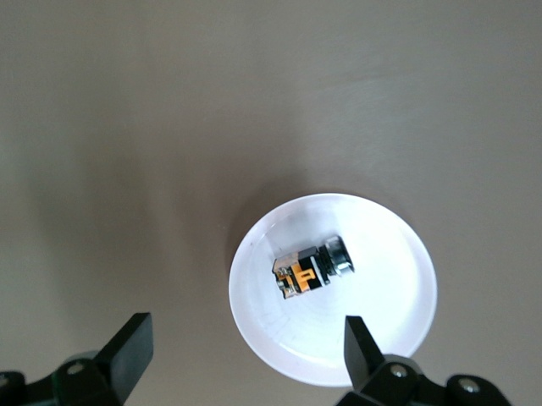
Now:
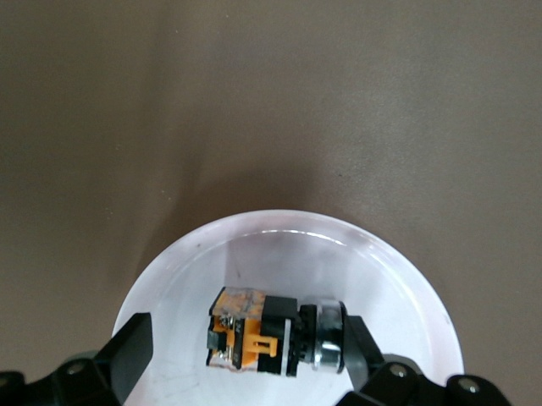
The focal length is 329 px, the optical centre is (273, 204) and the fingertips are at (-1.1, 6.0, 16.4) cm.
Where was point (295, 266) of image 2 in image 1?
[307, 228]
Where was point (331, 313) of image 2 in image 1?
[333, 243]
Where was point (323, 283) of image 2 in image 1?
[326, 230]
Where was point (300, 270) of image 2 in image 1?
[310, 229]
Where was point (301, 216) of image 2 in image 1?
[297, 201]
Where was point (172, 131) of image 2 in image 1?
[206, 192]
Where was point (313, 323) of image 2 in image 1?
[326, 253]
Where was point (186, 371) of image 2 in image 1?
[280, 314]
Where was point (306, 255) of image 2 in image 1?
[310, 220]
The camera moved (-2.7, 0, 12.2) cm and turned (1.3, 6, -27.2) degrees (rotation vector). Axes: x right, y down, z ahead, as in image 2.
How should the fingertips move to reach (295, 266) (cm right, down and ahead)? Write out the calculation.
Match in image 1: (307, 228)
Lens distortion: small
With the camera's turn undone = (307, 228) rotated by (-1.3, -6, 27.2) degrees = (257, 240)
Shift in x = 257 - 295 = -38 px
Pixels from centre = 257 - 273 = -16 px
Depth = (focal length × move right - pixels from centre × move ahead) / shift = (329 × (-2.7) - (-16) × 12.2) / (-38) = (-888.3 - (-195.2)) / (-38) = -693.1 / (-38) = 18.2 cm
Right of the camera = (x - centre x) × depth / focal length = (295 - 273) × 18.2 / 329 = 1.2 cm
Down from the camera = (y - centre y) × depth / focal length = (266 - 204) × 18.2 / 329 = 3.4 cm
From the fingertips = (right, down, depth) - fingertips = (1.2, 3.4, 18.2) - (-1.1, 6.0, 16.4) = (2.3, -2.6, 1.8) cm
If I closed now, would that point be between the fingertips? no
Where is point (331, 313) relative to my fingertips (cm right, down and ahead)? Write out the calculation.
Match in image 1: (333, 243)
Lens distortion: small
With the camera's turn undone = (333, 243) rotated by (-1.3, -6, 27.2) degrees = (273, 265)
Shift in x = 273 - 331 = -58 px
Pixels from centre = 273 - 273 = 0 px
Depth = (focal length × move right - pixels from centre × move ahead) / shift = (329 × (-2.7) - 0 × 12.2) / (-58) = (-888.3 - 0) / (-58) = -888.3 / (-58) = 15.3 cm
Right of the camera = (x - centre x) × depth / focal length = (331 - 273) × 15.3 / 329 = 2.7 cm
Down from the camera = (y - centre y) × depth / focal length = (313 - 204) × 15.3 / 329 = 5.1 cm
From the fingertips = (right, down, depth) - fingertips = (2.7, 5.1, 15.3) - (-1.1, 6.0, 16.4) = (3.8, -0.9, -1.1) cm
If I closed now, would that point be between the fingertips? maybe
